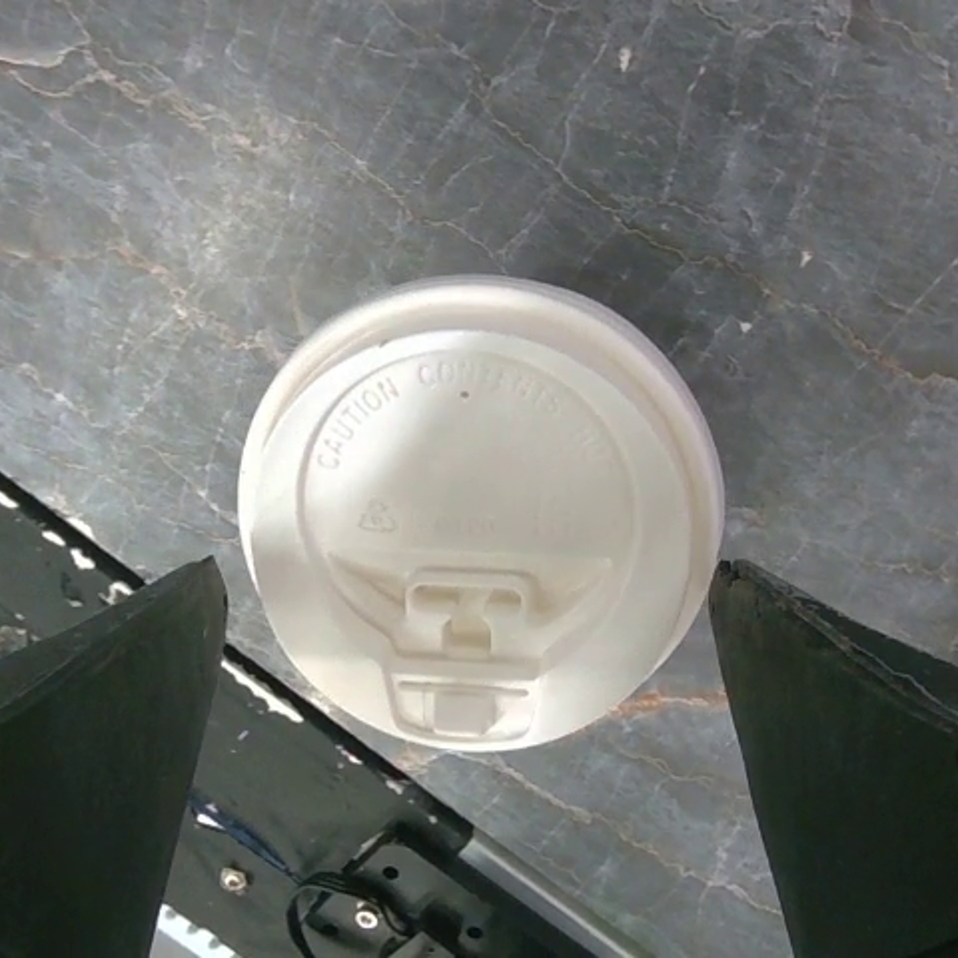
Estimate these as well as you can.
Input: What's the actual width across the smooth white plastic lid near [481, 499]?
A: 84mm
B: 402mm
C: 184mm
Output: A
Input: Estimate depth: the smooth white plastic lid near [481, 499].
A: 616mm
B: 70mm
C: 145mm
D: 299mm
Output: C
